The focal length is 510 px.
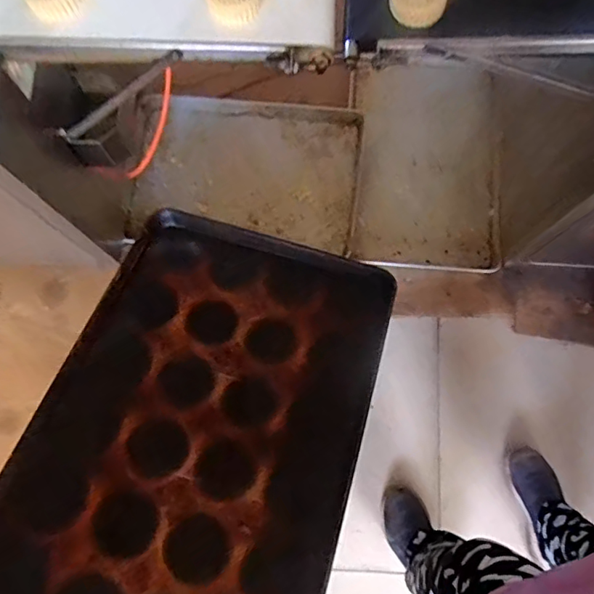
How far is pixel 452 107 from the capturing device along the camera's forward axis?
1366mm

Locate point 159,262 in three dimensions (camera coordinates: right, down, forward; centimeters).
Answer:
(-21.1, -5.3, 78.8)

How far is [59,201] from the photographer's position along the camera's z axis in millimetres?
899

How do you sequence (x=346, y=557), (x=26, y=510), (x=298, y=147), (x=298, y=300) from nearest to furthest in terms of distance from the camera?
(x=26, y=510) < (x=298, y=300) < (x=346, y=557) < (x=298, y=147)

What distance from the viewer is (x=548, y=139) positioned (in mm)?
1051

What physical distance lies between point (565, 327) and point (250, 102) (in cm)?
100.1

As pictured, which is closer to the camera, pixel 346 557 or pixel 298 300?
pixel 298 300

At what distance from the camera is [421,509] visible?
1.149 m

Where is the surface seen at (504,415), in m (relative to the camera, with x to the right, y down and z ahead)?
(0.509, 0.290, 1.240)

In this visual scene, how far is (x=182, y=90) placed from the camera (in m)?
1.383

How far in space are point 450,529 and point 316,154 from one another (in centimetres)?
96.2

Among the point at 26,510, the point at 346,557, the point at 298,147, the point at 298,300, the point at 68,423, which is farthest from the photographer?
the point at 298,147

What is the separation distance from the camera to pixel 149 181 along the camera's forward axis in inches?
53.38

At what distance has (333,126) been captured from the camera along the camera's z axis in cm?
132.7

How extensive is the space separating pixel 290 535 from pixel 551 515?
2.465ft

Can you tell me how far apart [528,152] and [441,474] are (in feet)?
2.485

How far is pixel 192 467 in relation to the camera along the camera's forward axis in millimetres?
646

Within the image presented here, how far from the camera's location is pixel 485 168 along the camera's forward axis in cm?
134.9

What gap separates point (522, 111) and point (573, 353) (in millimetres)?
604

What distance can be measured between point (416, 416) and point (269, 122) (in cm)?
84.2

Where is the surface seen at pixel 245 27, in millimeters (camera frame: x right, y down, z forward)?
(-67, -351, 672)

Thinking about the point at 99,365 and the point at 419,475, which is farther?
the point at 419,475

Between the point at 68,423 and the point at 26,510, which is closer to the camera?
the point at 26,510
